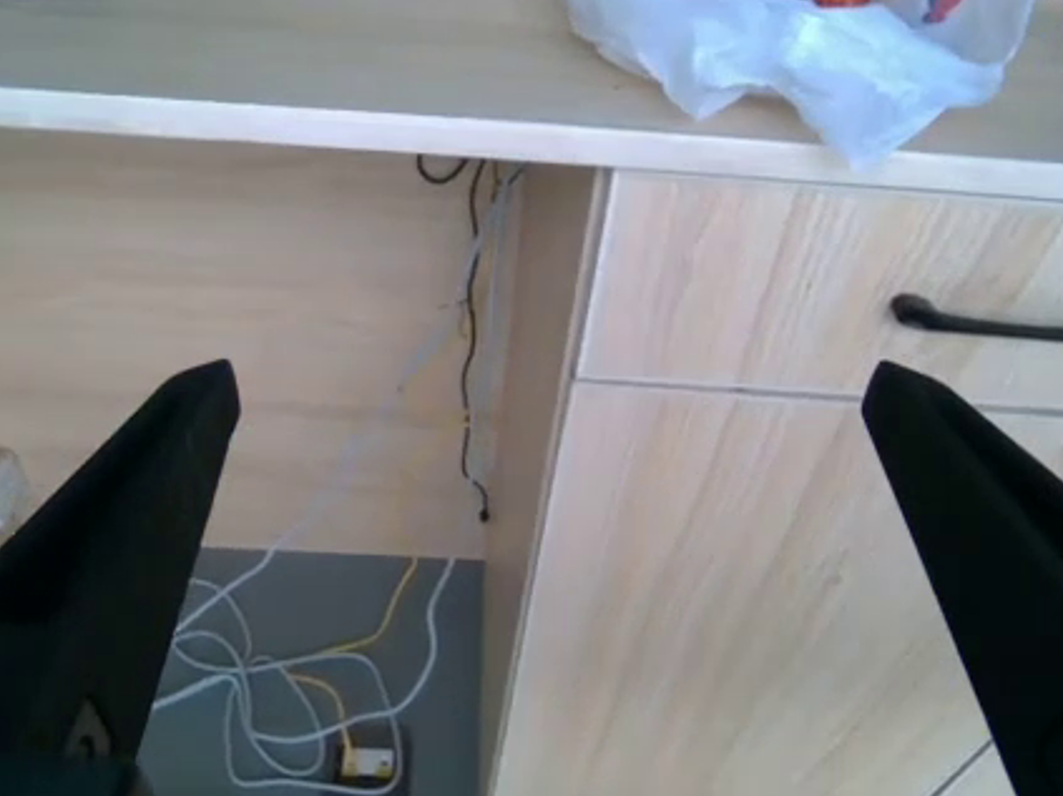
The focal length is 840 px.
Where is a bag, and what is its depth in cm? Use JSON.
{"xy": [880, 64], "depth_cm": 36.7}
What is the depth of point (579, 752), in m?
0.817
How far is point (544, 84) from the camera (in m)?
0.423
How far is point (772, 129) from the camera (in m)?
0.395
